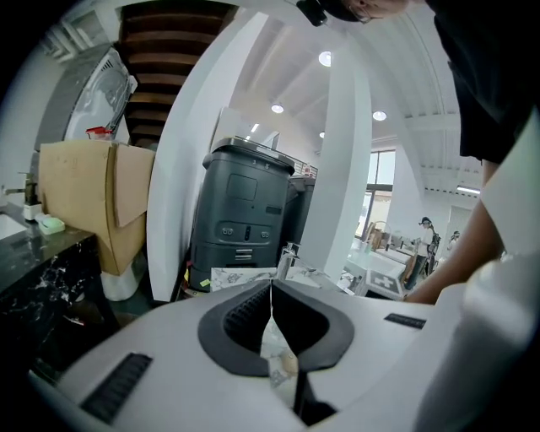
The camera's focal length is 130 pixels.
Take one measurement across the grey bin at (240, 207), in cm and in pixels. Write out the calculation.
Real size ≈ 54.7 cm
Opposite edges: (196, 210), (284, 224)
Size in pixels = √((284 − 196)² + (224 − 210)²) = 89 px
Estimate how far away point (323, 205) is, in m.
0.69
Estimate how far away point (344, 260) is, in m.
0.68
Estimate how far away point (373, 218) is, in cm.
456.1
